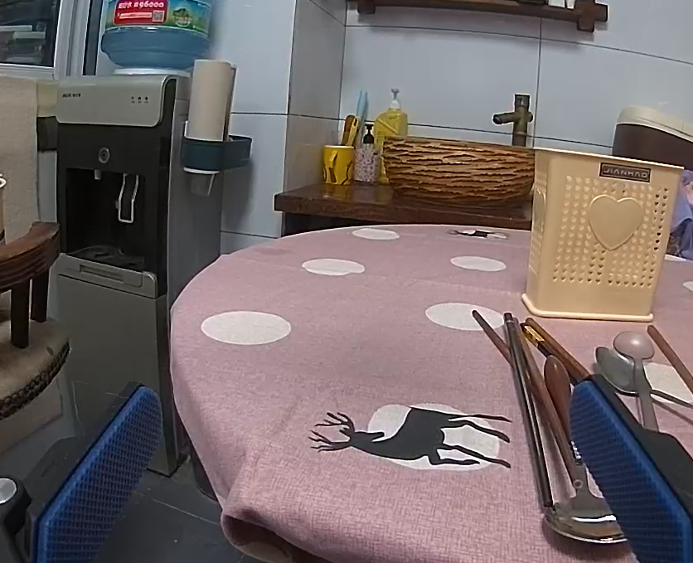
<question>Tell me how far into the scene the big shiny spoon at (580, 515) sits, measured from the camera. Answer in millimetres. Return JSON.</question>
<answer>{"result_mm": 183}</answer>
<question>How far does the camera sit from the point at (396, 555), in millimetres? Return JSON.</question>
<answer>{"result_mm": 189}</answer>
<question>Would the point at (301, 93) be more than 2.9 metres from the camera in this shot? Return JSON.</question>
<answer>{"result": false}</answer>
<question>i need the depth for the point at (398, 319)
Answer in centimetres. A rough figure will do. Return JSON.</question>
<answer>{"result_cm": 44}</answer>
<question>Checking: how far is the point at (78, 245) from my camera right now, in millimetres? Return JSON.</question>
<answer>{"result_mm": 1097}</answer>
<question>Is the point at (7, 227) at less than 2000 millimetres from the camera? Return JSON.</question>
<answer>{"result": true}</answer>
